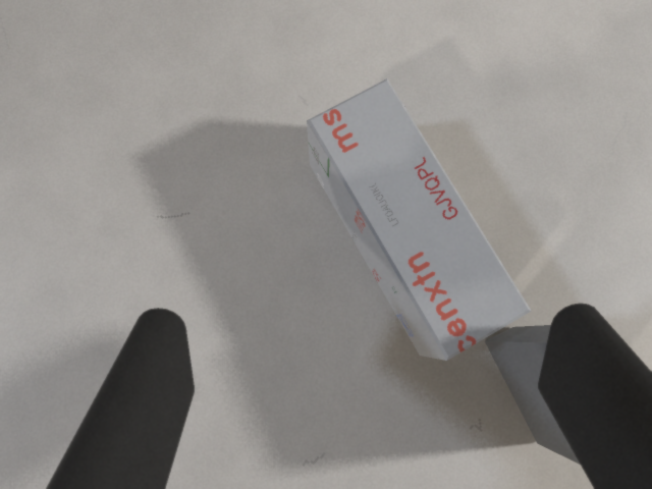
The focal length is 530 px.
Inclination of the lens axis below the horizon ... 80 deg
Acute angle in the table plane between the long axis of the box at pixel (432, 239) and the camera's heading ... 32 deg
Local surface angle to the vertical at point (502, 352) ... 0 deg
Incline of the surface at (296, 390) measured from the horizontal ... 0 deg
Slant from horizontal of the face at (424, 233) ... 0 deg
